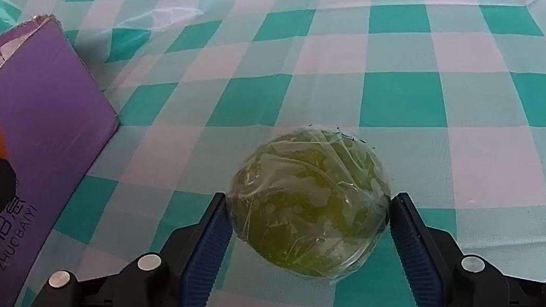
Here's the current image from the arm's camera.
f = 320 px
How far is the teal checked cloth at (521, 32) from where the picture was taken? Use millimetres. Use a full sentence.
The z-distance from the camera to the teal checked cloth at (521, 32) is 246 millimetres.
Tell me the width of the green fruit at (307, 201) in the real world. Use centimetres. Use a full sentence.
The physical width of the green fruit at (307, 201) comes out to 5.1 centimetres.
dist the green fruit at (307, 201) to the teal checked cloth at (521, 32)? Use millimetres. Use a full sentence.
A straight line from the green fruit at (307, 201) to the teal checked cloth at (521, 32) would be 267 millimetres long.
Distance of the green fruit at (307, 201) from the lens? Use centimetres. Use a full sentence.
In this image, the depth of the green fruit at (307, 201) is roughly 9.5 centimetres.
